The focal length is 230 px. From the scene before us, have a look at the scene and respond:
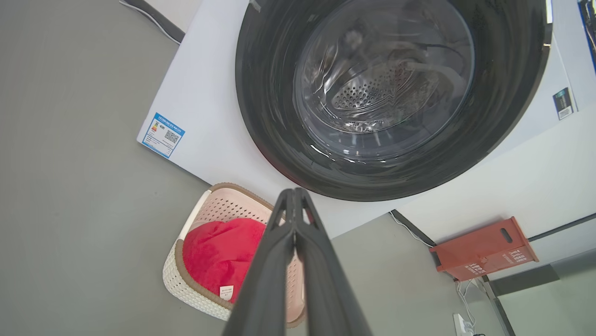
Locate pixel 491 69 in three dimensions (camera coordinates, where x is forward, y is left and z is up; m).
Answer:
(0.337, -0.303, 0.143)

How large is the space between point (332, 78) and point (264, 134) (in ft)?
0.546

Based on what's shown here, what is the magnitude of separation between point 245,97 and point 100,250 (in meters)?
0.372

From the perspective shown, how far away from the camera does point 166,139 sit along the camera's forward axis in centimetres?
50.4

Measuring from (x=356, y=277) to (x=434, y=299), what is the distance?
2.103ft

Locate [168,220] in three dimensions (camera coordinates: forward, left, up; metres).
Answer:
(0.486, 0.279, -0.130)

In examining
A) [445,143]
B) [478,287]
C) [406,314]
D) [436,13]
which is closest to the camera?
[436,13]

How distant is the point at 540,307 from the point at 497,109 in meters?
2.363

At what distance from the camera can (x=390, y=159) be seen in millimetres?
483

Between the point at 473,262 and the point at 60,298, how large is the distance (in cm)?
162.2

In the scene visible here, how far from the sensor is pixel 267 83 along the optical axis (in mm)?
388

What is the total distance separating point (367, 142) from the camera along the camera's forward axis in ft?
1.606

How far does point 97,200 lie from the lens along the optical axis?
16.52 inches

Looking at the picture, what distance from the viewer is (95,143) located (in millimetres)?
476

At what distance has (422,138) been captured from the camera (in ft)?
1.488

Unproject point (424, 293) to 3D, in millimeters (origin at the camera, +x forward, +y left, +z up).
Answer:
(1095, -640, -658)

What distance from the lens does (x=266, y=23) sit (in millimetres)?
320

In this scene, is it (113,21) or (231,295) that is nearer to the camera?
(231,295)

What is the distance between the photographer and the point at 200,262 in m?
0.417

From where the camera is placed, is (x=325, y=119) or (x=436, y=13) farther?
(x=325, y=119)

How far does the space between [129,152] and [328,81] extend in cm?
47.5

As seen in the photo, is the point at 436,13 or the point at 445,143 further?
the point at 445,143

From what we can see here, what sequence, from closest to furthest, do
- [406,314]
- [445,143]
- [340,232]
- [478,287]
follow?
1. [445,143]
2. [340,232]
3. [406,314]
4. [478,287]
